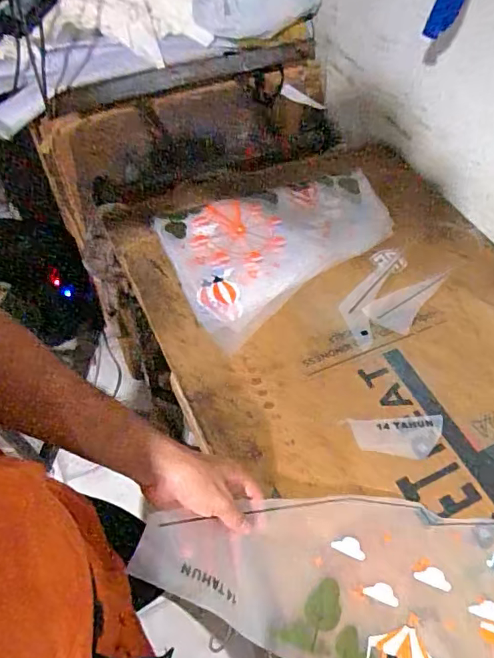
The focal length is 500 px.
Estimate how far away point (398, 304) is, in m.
0.785
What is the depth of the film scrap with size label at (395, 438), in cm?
65.4
